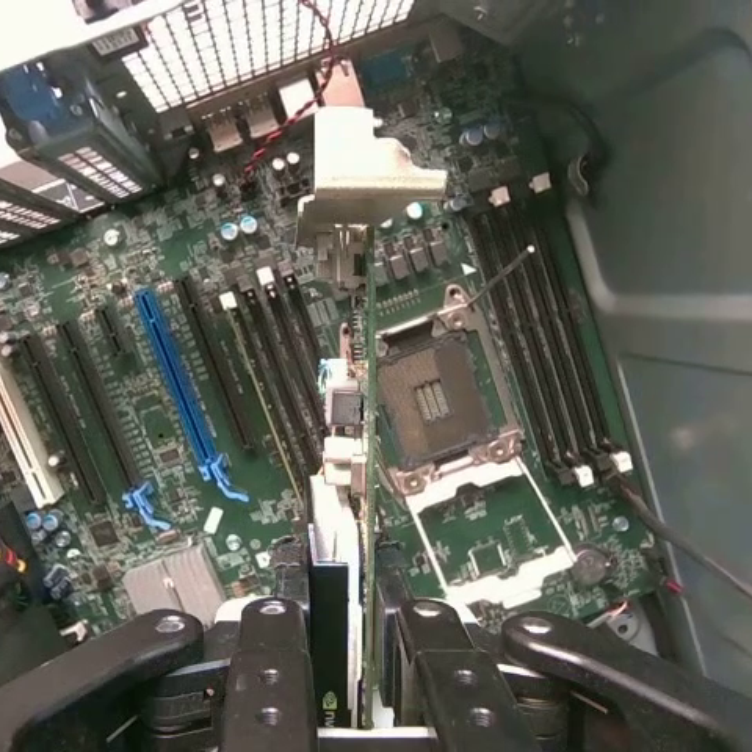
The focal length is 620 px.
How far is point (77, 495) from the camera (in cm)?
31.5
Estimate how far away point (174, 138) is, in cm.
27.4
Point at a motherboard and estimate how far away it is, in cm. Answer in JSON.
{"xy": [163, 336], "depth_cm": 29.5}
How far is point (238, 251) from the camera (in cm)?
30.1
